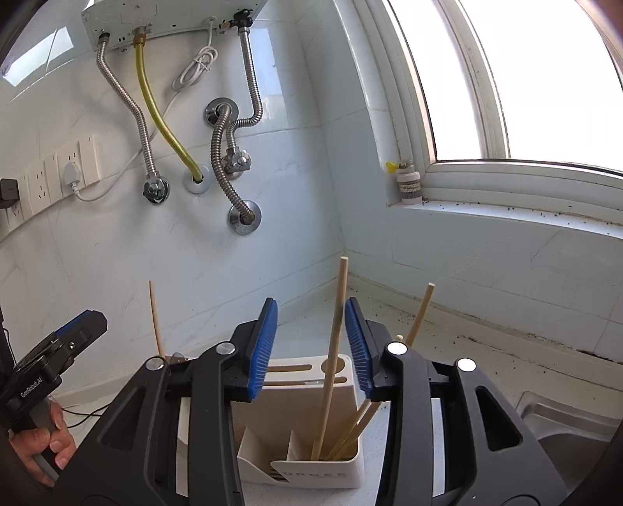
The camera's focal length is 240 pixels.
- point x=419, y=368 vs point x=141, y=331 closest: point x=419, y=368
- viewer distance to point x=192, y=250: 15.7 inches
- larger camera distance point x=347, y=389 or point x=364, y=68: point x=364, y=68
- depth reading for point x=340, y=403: 5.9 inches
